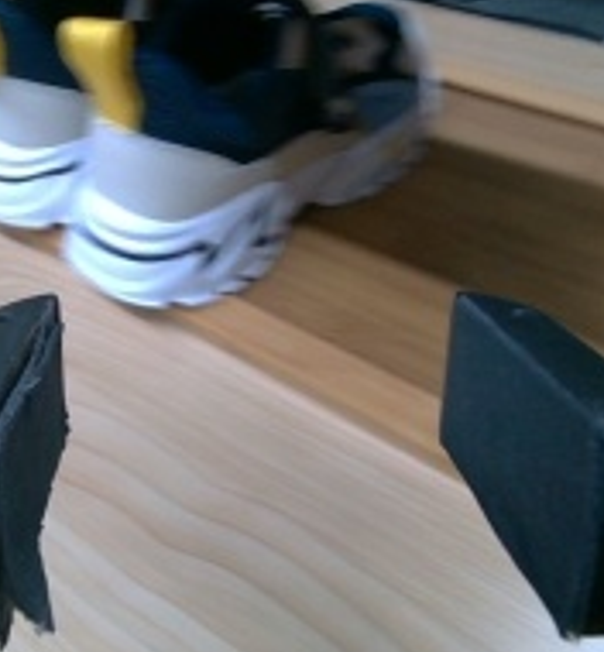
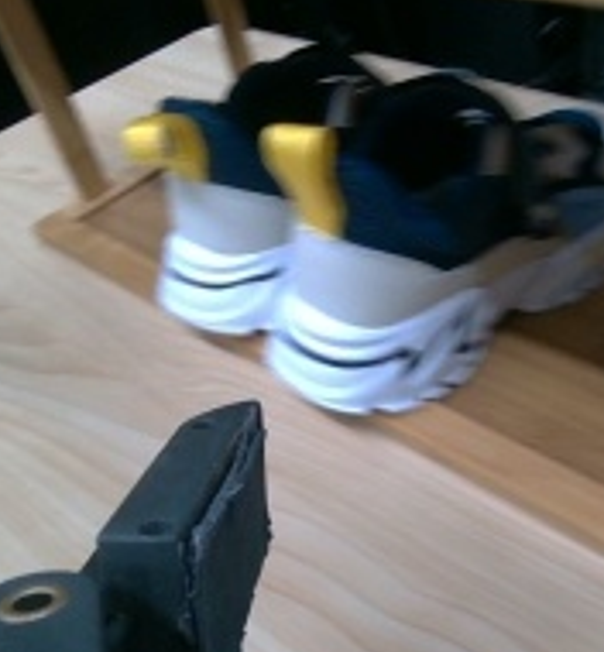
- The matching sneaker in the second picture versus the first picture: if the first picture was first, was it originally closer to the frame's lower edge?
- No
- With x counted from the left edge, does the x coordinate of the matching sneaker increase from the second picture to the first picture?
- No
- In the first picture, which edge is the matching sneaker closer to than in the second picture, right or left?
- Left
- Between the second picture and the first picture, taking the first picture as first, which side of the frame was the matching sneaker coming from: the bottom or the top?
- The top
